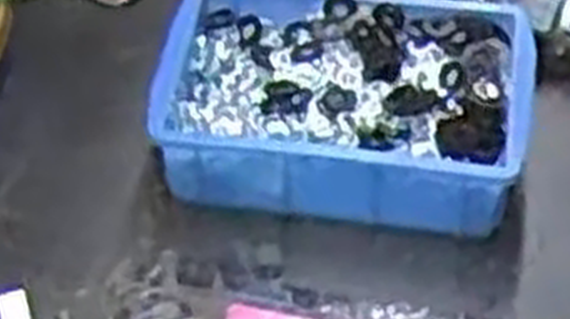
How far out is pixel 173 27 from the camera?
2.520 feet

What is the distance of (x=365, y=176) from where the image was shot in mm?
694

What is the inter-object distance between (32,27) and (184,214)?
0.147 meters

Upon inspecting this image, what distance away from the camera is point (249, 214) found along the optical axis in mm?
727

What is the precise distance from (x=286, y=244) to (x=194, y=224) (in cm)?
5.1

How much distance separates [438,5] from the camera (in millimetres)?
762

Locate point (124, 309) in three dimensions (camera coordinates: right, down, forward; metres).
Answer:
(-0.082, 0.077, 0.678)

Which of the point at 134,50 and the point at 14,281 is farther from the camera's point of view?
the point at 134,50

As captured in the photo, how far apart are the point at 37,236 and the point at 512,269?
0.829 feet

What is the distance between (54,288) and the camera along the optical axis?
2.234ft

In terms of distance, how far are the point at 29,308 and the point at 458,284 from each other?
0.224 metres

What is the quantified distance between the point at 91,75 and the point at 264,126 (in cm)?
12.3

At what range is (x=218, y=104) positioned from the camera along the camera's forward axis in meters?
0.734

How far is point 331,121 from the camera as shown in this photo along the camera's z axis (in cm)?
71.1

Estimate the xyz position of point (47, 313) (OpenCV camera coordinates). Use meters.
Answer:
(-0.121, 0.078, 0.672)

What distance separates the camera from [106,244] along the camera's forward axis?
0.709 m

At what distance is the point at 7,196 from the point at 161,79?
0.356ft

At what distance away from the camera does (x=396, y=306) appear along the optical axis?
68.9cm

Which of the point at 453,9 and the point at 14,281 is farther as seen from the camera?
the point at 453,9

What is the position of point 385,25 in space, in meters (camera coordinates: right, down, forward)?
(0.056, -0.075, 0.747)
